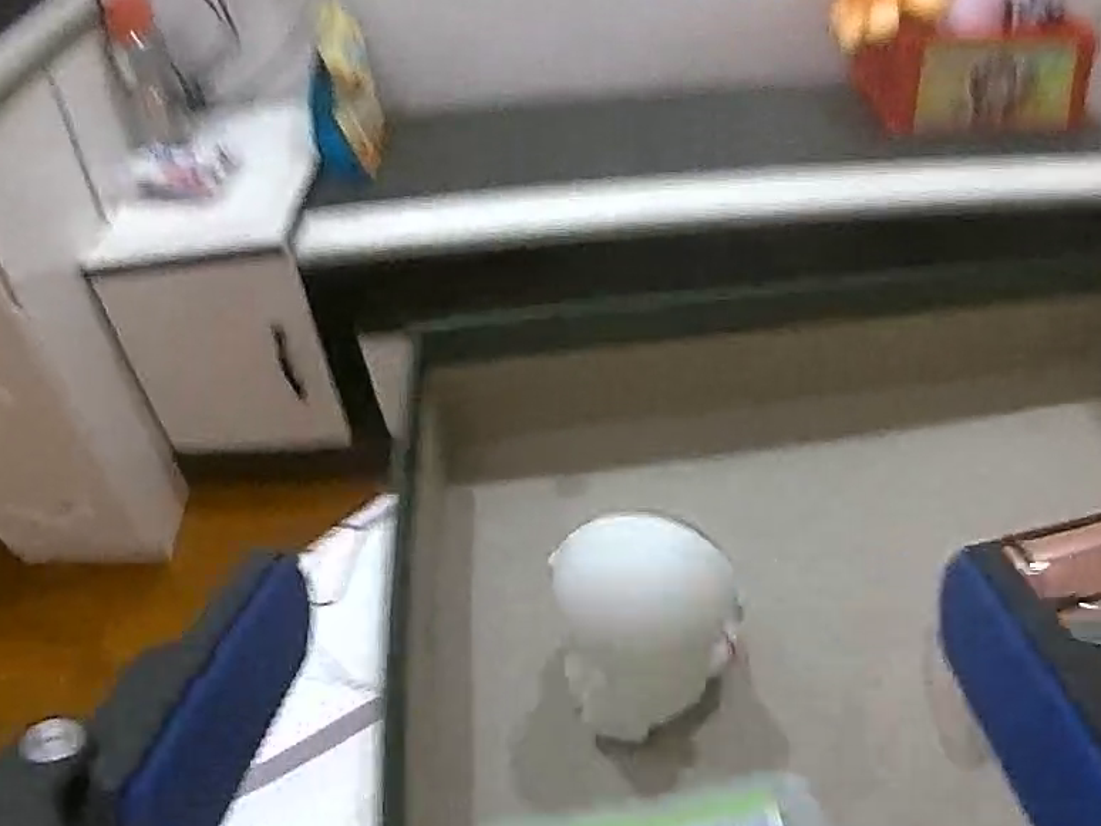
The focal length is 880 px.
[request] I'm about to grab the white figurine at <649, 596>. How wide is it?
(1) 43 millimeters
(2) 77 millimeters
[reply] (1)
